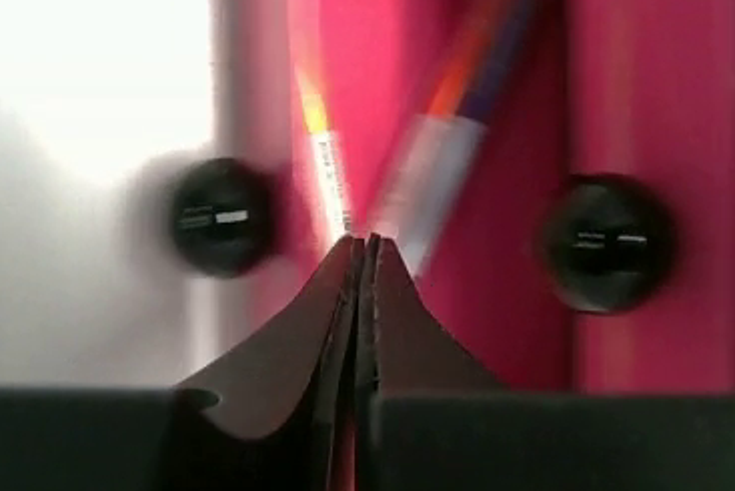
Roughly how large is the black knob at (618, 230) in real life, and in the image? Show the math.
Real size ≈ 2.8 cm
Edge pixels: (557, 293), (653, 196)
Apparent size = √((653 − 557)² + (293 − 196)²) = 136 px
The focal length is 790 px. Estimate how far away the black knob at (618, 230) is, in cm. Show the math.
Depth = focal length × real size / apparent size = 790 × 2.8 / 136 = 16.3 cm
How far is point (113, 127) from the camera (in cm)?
21.2
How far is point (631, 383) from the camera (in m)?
0.181
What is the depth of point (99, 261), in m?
0.213
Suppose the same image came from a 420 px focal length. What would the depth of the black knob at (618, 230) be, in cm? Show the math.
Depth = focal length × real size / apparent size = 420 × 2.8 / 136 = 8.6 cm
